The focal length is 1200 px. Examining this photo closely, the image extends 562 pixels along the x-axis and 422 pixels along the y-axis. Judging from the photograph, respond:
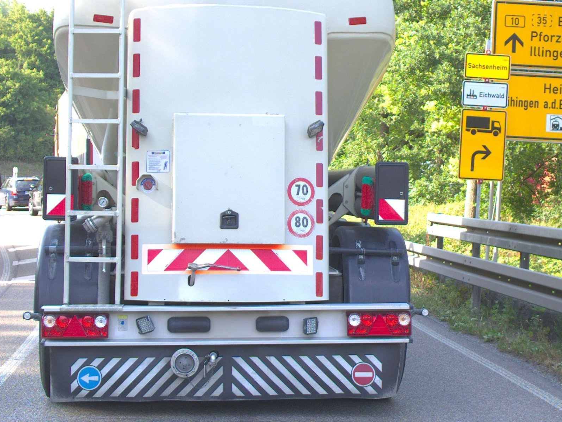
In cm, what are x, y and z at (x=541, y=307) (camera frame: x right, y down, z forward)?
(252, 93, 1170)

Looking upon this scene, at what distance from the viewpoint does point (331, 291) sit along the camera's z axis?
7.89 m

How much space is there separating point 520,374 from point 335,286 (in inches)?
119

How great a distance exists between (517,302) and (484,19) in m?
12.2

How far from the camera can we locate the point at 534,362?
1056cm

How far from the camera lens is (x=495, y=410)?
8.51 m

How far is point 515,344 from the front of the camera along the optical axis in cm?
1145

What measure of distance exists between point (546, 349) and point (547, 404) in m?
2.27

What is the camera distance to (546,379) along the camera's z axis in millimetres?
9831

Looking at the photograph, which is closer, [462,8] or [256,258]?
[256,258]

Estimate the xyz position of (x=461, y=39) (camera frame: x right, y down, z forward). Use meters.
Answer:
(3.58, -3.39, 23.92)

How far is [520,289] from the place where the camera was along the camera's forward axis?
1207cm

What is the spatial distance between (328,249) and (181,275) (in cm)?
98

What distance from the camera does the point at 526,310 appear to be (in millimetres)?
12836

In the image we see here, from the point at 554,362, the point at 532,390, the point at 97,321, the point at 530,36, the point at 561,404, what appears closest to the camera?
the point at 97,321

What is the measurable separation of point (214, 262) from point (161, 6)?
1741mm

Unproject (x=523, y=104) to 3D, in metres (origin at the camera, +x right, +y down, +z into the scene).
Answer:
(3.53, -1.54, 17.54)

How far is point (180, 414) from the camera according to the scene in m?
8.02

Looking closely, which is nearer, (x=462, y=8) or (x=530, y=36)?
(x=530, y=36)

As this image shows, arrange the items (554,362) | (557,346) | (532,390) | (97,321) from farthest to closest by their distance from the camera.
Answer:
(557,346), (554,362), (532,390), (97,321)

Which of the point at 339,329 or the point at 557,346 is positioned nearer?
the point at 339,329

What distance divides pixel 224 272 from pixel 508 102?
27.5 feet

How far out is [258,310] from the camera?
32.1ft
